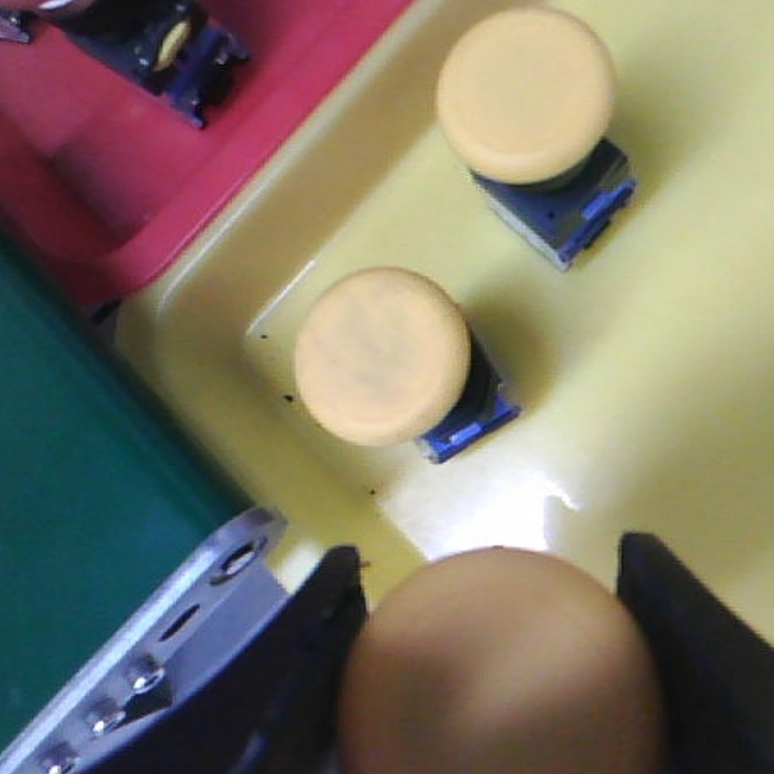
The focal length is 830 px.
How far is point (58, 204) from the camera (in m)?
0.268
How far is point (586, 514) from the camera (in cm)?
23.7
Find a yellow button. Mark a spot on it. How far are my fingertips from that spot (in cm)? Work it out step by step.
Where the fingertips would meet: at (505, 607), depth ≈ 11.7 cm
Yellow button: at (525, 85), depth ≈ 17.6 cm
Ahead = object depth − fingertip depth = 17.6 − 11.7 = 5.9 cm
Right of the fingertips ≈ 0.6 cm
Down from the fingertips ≈ -9.3 cm
Distance = √(ahead² + right² + down²) = √(5.9² + 0.6² + (-9.3)²) = 11.0 cm
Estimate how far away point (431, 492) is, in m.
0.247
